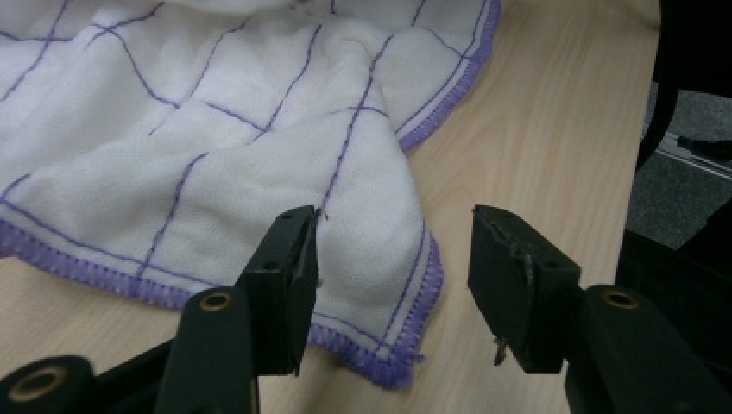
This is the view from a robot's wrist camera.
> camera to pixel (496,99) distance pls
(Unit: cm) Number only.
18.2
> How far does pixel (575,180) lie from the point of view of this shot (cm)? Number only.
16.0
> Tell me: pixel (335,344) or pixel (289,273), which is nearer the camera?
pixel (289,273)
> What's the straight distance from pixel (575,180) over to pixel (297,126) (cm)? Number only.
11.9
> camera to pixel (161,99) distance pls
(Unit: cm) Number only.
16.5
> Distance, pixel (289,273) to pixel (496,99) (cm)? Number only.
15.0
